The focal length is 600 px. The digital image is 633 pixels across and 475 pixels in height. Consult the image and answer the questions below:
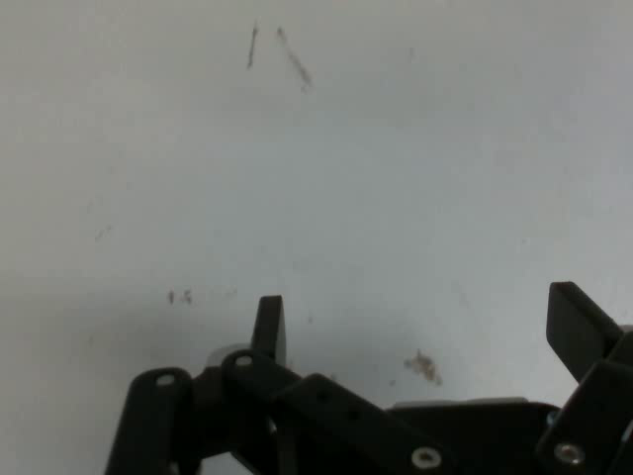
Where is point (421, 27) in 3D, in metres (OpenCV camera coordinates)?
(0.061, -0.122, 0.351)

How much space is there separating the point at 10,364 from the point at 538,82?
1.083 ft

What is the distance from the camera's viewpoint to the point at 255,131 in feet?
1.125

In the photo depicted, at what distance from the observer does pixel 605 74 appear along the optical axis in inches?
13.61

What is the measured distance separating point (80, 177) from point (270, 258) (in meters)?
0.118

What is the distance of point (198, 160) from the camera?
0.341 m

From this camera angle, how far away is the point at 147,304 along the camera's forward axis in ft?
1.060

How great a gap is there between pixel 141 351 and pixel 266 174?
11.7 cm

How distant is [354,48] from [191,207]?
131 mm

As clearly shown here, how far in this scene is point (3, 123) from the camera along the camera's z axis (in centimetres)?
35.2

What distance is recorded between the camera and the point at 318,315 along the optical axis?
12.57 inches

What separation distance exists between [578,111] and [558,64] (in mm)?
29

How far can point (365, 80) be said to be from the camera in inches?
13.67

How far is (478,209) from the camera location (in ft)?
1.071

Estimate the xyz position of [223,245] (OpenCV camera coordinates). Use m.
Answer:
(-0.052, 0.005, 0.329)

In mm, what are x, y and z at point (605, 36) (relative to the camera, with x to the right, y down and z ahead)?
(166, -116, 347)

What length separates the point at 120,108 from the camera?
347 mm
